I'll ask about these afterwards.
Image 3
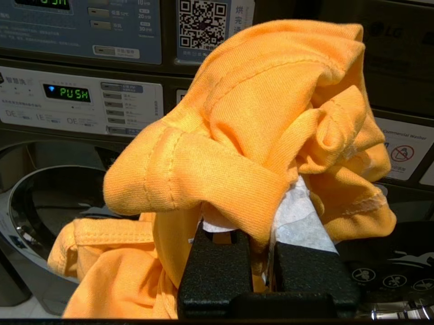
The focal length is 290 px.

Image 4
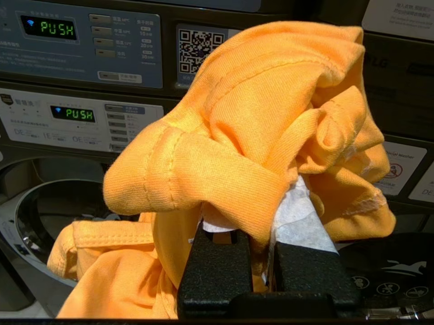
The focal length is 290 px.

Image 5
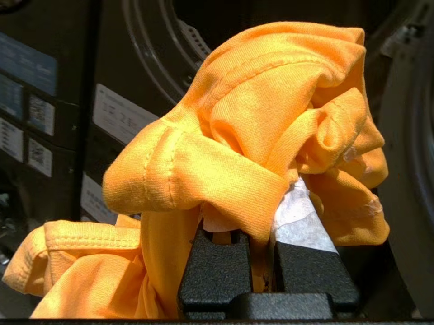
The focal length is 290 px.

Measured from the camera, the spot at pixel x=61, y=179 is 85.6 cm away.
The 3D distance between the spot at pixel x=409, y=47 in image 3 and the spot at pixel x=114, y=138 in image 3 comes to 45.7 cm.
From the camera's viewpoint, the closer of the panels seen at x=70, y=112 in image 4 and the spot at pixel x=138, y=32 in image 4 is the spot at pixel x=138, y=32 in image 4.
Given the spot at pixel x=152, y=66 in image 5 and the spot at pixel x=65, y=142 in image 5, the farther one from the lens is the spot at pixel x=65, y=142 in image 5.
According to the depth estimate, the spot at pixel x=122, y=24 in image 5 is 57.5 cm from the camera.
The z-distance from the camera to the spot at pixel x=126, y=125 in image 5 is 62.8 cm.
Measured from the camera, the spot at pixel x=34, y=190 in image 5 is 91.9 cm away.
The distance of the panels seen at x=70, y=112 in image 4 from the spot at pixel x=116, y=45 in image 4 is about 15.2 cm.
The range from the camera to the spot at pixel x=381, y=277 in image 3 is 69.5 cm.
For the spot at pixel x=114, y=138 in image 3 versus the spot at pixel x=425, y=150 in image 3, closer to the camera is the spot at pixel x=425, y=150 in image 3.
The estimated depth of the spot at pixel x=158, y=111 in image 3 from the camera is 47.7 cm.
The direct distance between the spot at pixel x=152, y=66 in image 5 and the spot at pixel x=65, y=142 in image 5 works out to 38.7 cm.
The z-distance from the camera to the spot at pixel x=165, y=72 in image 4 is 43.4 cm.
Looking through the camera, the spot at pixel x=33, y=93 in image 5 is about 77.5 cm away.
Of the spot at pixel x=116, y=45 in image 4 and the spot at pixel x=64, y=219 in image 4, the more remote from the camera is the spot at pixel x=64, y=219 in image 4.
